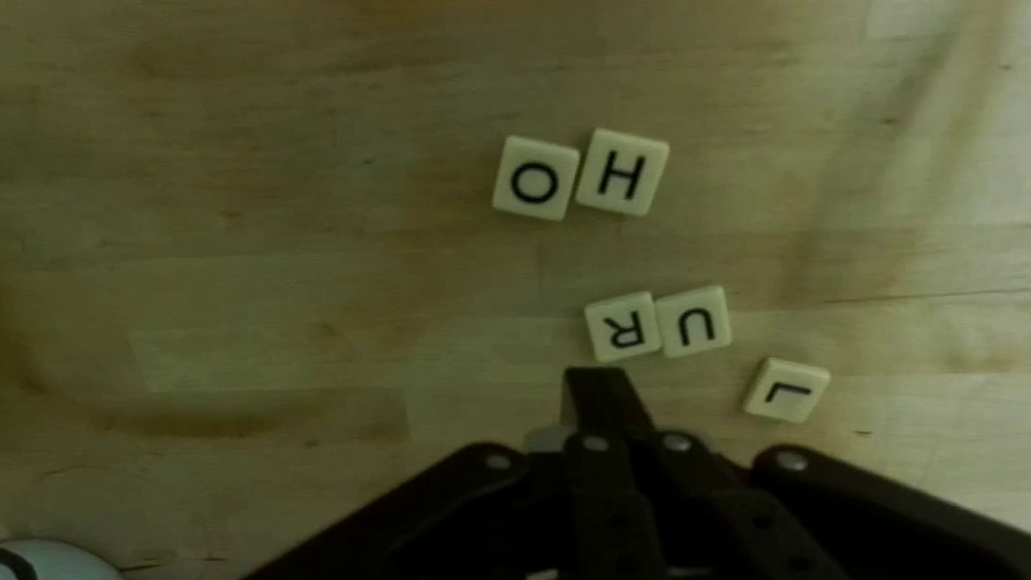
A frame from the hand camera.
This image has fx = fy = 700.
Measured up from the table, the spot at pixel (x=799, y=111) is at 0 millimeters.
